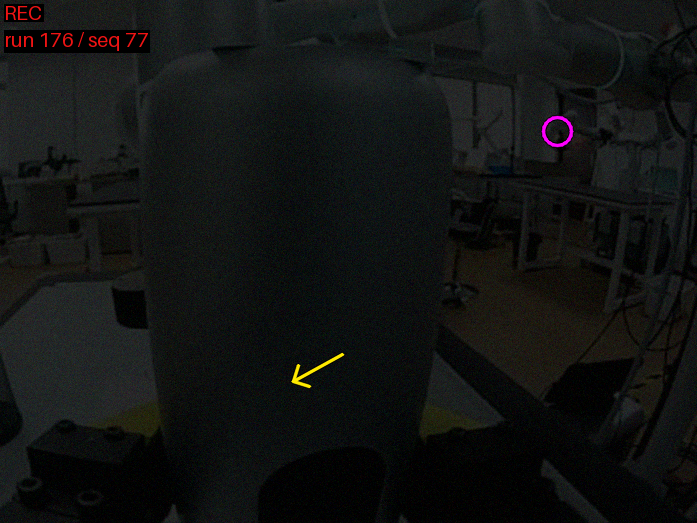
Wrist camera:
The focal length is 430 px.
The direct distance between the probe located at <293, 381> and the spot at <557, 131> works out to 3.7 m.
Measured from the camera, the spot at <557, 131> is 3.1 m away.
